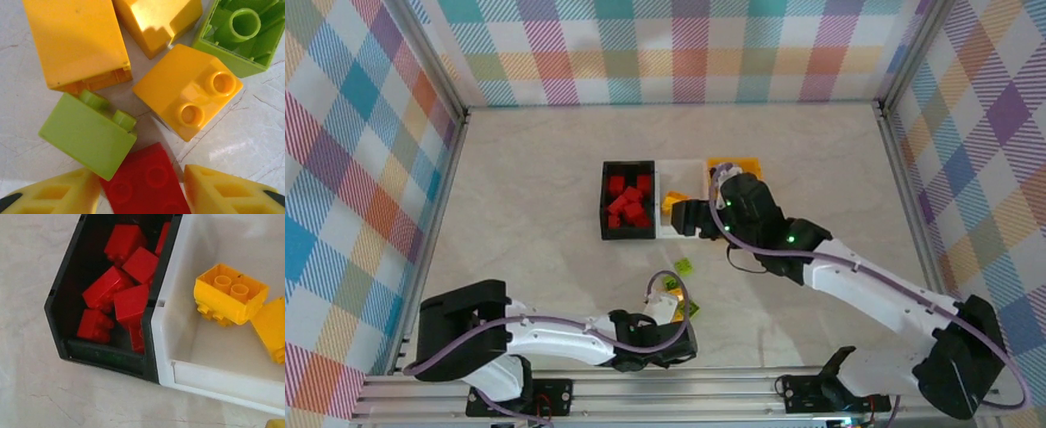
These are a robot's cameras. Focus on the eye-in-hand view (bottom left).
extra camera distance the surface at <57, 404> compared to the black bin at <104, 355>	2 inches
range to the surface at <108, 418>	13 inches
depth at the surface at <262, 268>	12 inches
the surface at <64, 268> camera depth	13 inches
camera depth of the surface at <29, 360>	16 inches
the surface at <112, 396> depth estimate	13 inches
